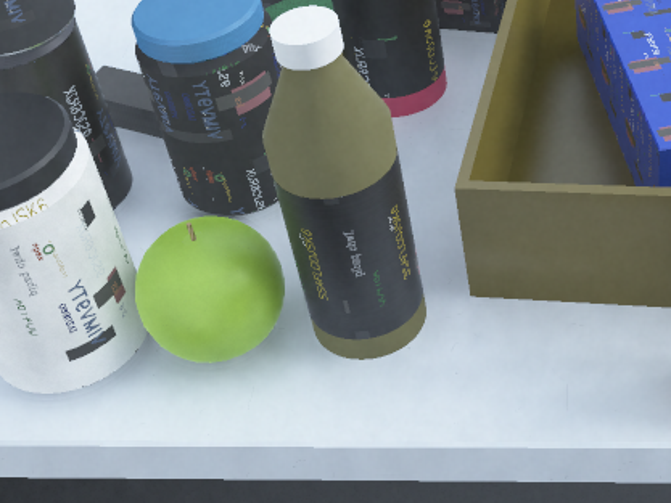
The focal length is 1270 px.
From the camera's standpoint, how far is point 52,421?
0.653 metres

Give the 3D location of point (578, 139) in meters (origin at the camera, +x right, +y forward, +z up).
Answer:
(0.142, 0.739, 0.066)

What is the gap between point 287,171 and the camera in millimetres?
571

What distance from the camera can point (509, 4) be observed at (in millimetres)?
725

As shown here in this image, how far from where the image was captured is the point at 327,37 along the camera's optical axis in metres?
0.537

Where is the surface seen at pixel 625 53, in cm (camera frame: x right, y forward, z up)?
(15.7, 68.0, 10.7)

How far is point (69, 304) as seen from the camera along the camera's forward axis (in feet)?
2.048

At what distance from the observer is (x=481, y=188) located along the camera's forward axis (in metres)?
0.611

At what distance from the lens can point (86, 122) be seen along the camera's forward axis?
2.375ft

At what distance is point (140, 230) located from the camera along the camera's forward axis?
75.2cm

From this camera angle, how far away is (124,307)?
0.654m

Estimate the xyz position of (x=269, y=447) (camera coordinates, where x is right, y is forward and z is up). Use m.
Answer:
(-0.031, 0.619, -0.094)
